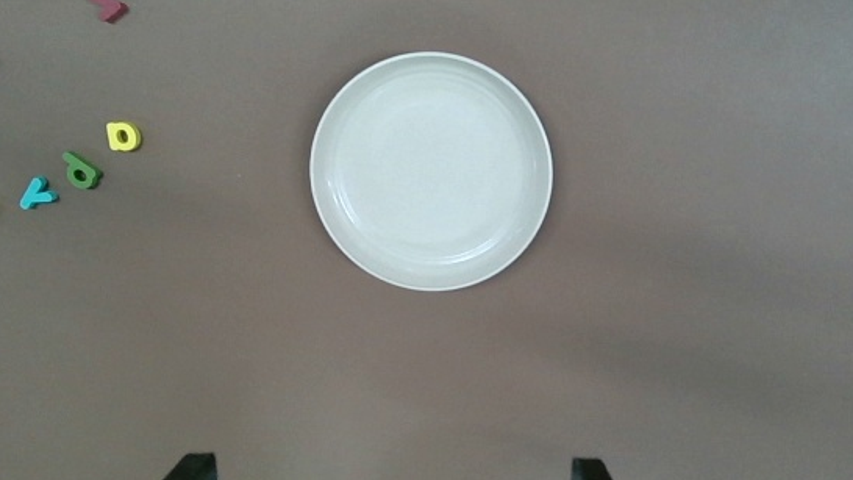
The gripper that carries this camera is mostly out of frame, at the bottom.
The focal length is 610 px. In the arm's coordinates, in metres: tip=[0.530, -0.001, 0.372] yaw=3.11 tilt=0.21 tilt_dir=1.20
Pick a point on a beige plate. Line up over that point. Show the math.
Beige plate: pixel (431, 172)
Where the gripper would land: (452, 186)
Gap right in the image ≈ -0.017 m
Gap up in the image ≈ 0.012 m
Image right, in the arm's axes = (cos(yaw), sin(yaw)) = (cos(3.11), sin(3.11)) = (-1.000, 0.032)
Image up, in the arm's axes = (-sin(yaw), cos(yaw)) = (-0.032, -1.000)
Move = gap right × image right + gap up × image up = -0.017 × (-1.000, 0.032) + 0.012 × (-0.032, -1.000) = (0.017, -0.013) m
Target = tip + move = (0.530, -0.001) + (0.017, -0.013) = (0.547, -0.014) m
Length of the move = √(0.017² + (-0.013)²) = 0.021 m
Lined up already (within 0.02 m)? 0.021 ≥ 0.02, so no
